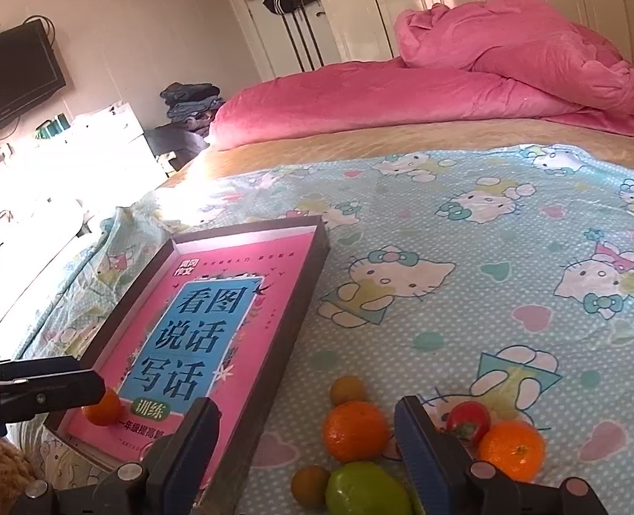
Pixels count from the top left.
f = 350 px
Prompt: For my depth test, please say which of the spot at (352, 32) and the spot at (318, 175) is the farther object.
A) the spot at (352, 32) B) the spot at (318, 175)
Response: A

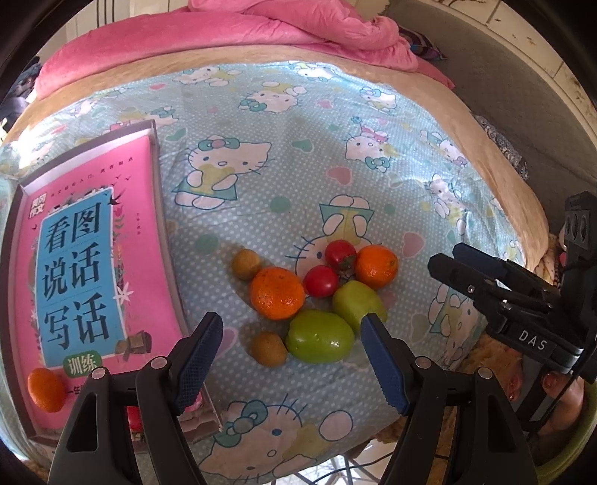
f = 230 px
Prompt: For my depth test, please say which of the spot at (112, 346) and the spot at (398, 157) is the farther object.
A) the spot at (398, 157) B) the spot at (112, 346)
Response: A

